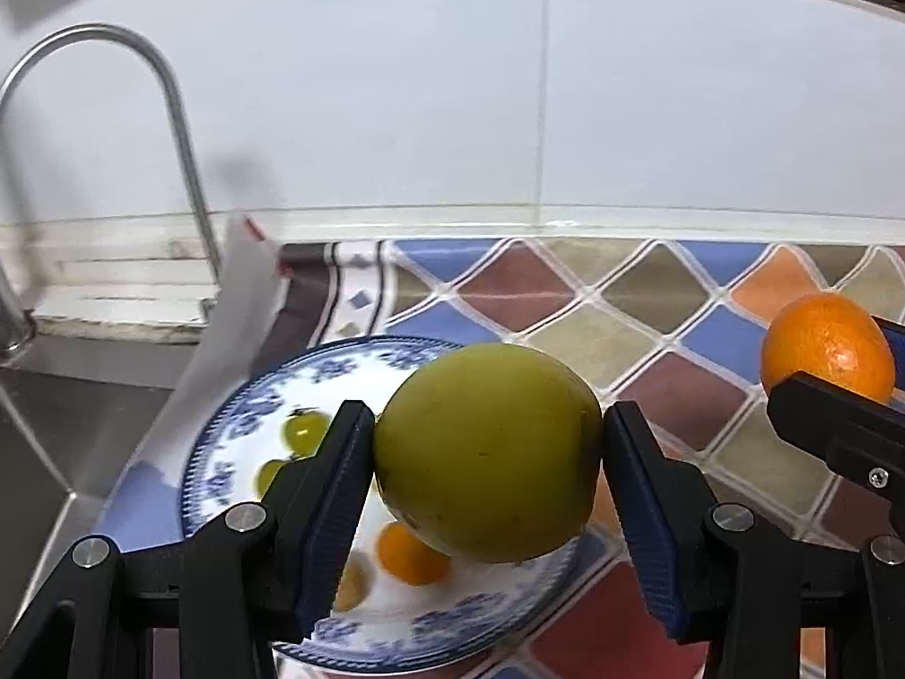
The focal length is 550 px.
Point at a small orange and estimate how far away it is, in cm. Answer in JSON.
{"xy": [825, 336], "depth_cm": 11.9}
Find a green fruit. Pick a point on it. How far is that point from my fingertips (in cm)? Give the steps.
Where the fingertips would meet: at (487, 416), depth: about 13.1 cm
Green fruit: at (486, 446), depth: about 9.6 cm
Ahead = object depth - fingertip depth = 9.6 - 13.1 = -3.5 cm
Right of the fingertips: about 0.0 cm
Down from the fingertips: about -0.4 cm
Total distance = sqrt(ahead^2 + right^2 + down^2) = sqrt((-3.5)^2 + 0.0^2 + (-0.4)^2) = 3.5 cm
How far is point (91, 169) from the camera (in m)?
0.39
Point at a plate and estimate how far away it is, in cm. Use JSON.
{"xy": [402, 628], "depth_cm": 19.9}
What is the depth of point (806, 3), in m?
0.32
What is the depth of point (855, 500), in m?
0.25
